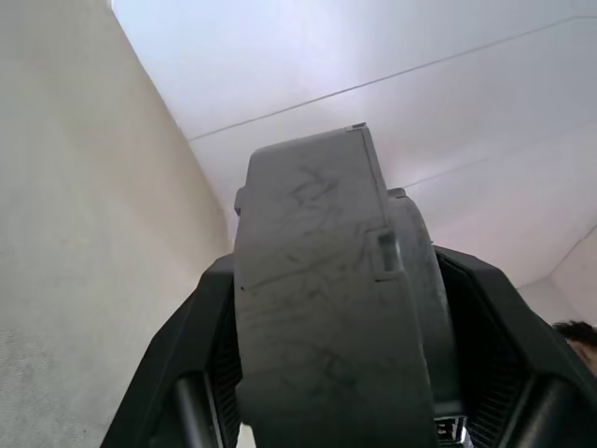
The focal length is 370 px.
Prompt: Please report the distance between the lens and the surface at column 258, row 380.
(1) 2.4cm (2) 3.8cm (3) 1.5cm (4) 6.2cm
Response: 4

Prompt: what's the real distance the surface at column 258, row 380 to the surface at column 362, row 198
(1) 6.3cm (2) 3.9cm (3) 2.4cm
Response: 2

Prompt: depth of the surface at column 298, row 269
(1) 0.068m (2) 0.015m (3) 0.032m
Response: 1

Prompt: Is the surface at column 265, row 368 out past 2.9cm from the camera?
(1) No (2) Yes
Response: 2

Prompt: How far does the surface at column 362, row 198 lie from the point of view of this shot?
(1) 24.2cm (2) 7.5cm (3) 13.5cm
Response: 2

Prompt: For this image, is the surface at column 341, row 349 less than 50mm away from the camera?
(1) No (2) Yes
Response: 1

